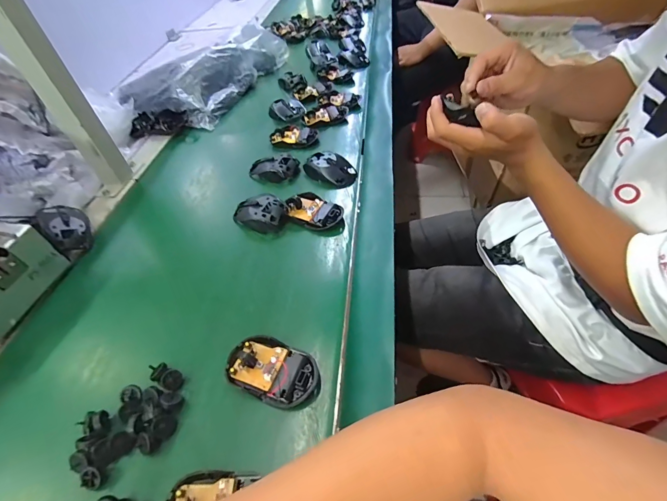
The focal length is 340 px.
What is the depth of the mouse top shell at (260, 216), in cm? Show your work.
Endpoints: (233, 215), (287, 215)
Actual size ≈ 8.1 cm
Apparent size = 287 − 233 = 54 px
Depth = focal length × actual size ÷ apparent size = 340 × 8.1 ÷ 54 = 51.0 cm
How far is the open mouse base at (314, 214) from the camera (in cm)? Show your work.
Endpoints: (286, 200), (338, 224)
Actual size ≈ 8.5 cm
Apparent size = √((338 − 286)² + (224 − 200)²) = 57 px
Depth = focal length × actual size ÷ apparent size = 340 × 8.5 ÷ 57 = 50.7 cm
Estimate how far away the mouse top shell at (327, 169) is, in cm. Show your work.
Endpoints: (306, 160), (356, 178)
Actual size ≈ 8.9 cm
Apparent size = √((356 − 306)² + (178 − 160)²) = 53 px
Depth = focal length × actual size ÷ apparent size = 340 × 8.9 ÷ 53 = 57.1 cm
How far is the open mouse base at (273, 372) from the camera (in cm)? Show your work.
Endpoints: (230, 352), (318, 393)
Actual size ≈ 10.0 cm
Apparent size = √((318 − 230)² + (393 − 352)²) = 97 px
Depth = focal length × actual size ÷ apparent size = 340 × 10.0 ÷ 97 = 35.1 cm
